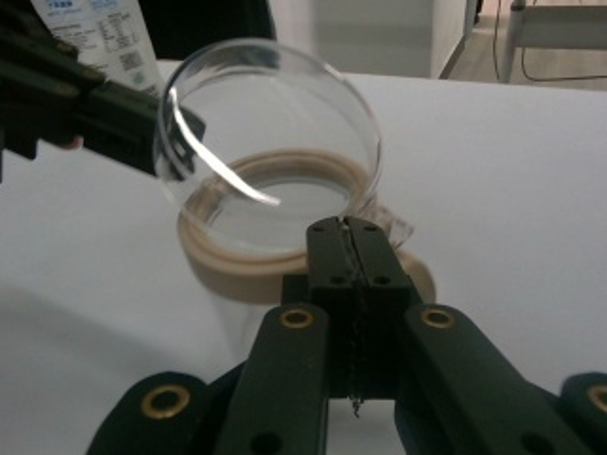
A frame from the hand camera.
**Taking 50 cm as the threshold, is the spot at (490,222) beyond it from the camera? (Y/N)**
N.

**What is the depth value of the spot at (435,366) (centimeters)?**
6.1

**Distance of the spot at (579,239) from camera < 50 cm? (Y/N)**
Y.

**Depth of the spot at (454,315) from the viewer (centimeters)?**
7.3

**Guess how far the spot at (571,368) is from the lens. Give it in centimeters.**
19.5

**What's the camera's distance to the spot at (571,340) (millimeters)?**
206

